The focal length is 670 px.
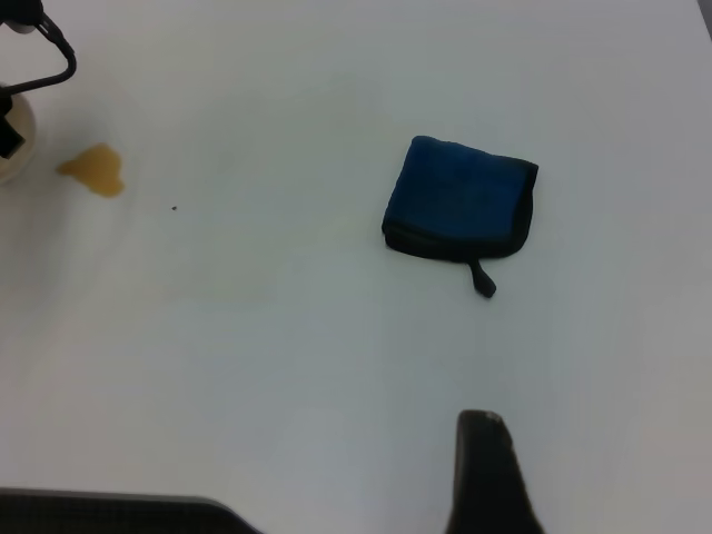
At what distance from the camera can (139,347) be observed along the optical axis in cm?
51.7

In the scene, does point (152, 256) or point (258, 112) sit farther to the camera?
point (258, 112)

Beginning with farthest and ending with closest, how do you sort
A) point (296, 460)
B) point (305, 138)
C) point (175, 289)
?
point (305, 138) > point (175, 289) > point (296, 460)

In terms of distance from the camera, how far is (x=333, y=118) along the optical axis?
2.097ft

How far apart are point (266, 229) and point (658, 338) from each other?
322 millimetres

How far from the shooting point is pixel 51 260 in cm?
55.8

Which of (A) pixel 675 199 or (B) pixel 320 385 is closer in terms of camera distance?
(B) pixel 320 385

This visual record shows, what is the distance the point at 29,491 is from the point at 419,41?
53.4 centimetres

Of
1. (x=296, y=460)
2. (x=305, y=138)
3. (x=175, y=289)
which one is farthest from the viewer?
(x=305, y=138)

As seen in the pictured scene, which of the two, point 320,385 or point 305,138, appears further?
point 305,138

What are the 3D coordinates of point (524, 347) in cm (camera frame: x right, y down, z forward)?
(13.3, 5.7, 51.7)

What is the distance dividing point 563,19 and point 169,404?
0.549 meters

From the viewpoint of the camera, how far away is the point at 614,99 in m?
0.651

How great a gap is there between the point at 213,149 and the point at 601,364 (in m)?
0.378

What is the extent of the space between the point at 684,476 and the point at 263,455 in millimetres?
290

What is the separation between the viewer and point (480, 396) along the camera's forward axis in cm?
49.7

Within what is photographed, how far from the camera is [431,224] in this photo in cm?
55.5

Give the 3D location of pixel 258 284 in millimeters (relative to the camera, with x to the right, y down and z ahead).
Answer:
(-74, 9, 545)

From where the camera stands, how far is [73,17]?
713 millimetres

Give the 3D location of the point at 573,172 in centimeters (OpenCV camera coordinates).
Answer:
(19.8, -8.9, 60.5)

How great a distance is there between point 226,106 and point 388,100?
0.155 metres

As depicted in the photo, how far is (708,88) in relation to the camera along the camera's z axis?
0.660 metres

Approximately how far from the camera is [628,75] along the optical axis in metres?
0.669
